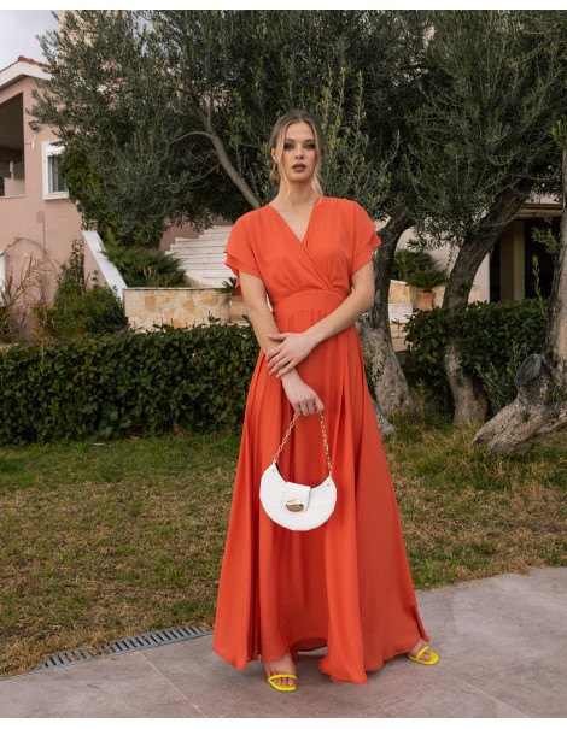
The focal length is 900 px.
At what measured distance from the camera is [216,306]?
46.1ft

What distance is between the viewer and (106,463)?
25.4 ft

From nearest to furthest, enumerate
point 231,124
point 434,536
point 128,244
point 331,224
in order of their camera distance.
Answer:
point 331,224 < point 434,536 < point 231,124 < point 128,244

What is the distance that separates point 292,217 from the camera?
347 cm

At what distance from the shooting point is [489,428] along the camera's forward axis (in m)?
6.98

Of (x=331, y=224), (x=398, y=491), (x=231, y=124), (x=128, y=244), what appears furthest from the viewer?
(x=128, y=244)

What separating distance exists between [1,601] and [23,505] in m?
1.98

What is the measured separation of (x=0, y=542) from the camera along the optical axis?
552 centimetres

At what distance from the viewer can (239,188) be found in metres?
8.75

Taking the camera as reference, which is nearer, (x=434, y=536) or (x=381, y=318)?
(x=434, y=536)

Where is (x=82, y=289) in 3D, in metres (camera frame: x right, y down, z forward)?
(-3.34, -1.25, 14.92)

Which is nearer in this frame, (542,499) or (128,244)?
(542,499)

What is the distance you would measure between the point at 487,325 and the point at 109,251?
24.6ft

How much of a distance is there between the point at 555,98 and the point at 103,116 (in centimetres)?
402

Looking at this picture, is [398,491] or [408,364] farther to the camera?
[408,364]

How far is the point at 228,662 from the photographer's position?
3.48m

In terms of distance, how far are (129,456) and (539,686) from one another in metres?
5.19

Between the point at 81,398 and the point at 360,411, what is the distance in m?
5.57

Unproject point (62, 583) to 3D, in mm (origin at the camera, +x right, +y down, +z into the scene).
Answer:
(-1178, 1168, 4770)

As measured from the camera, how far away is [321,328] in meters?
3.33

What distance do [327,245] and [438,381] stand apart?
20.2ft

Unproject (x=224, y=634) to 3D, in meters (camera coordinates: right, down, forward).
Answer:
(-0.23, 1.06, 3.51)

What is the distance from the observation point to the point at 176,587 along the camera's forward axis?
4711 millimetres
